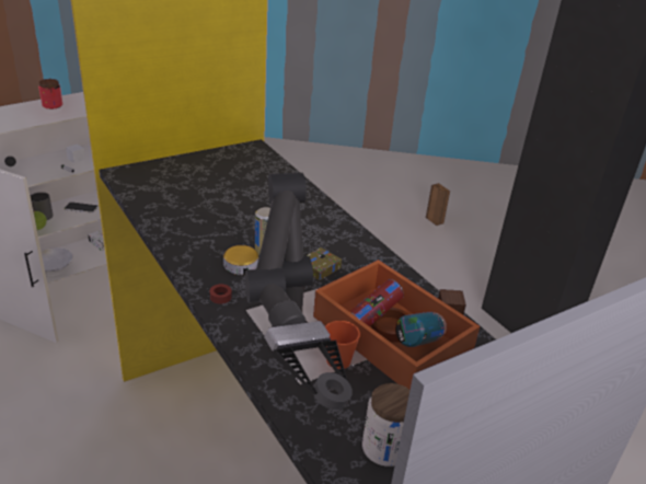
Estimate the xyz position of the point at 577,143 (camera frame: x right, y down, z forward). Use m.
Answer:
(0.904, -0.348, 2.377)

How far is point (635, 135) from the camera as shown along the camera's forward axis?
2296 mm

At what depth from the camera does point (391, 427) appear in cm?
111.6

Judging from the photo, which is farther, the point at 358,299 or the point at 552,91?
the point at 552,91

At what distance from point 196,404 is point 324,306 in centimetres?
118.2

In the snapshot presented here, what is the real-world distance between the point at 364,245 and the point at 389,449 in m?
0.713

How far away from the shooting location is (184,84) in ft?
6.663

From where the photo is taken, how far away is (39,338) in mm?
2670

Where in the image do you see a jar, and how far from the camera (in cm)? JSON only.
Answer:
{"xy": [419, 329], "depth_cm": 134.1}

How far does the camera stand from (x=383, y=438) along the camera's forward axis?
1134 mm

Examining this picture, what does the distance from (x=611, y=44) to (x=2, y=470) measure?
241.3 cm

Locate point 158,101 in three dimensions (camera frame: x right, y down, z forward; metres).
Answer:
(-0.498, -0.425, 2.012)

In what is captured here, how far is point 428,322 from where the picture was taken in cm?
137.1

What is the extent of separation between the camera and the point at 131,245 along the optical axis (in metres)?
2.220

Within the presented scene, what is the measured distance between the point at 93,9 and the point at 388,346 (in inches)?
47.42

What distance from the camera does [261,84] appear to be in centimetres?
217.4

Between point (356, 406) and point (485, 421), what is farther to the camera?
point (356, 406)

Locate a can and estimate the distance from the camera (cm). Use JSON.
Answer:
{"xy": [378, 302], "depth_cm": 143.9}
